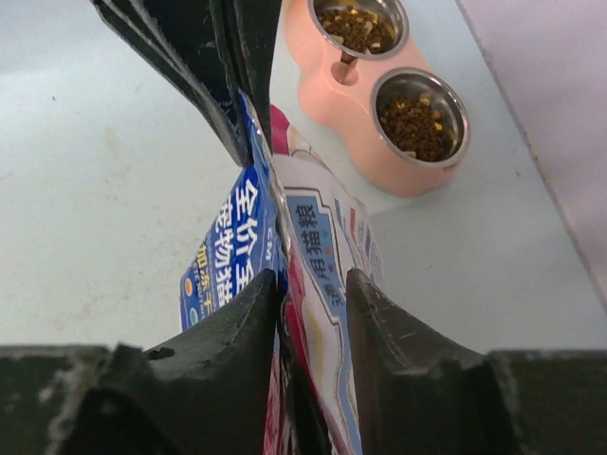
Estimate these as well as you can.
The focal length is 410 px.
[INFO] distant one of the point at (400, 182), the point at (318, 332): The point at (400, 182)
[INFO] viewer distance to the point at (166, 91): 45.3 cm
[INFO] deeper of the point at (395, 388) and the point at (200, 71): The point at (200, 71)
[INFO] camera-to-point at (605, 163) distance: 51.5 cm
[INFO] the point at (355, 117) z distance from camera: 47.0 cm
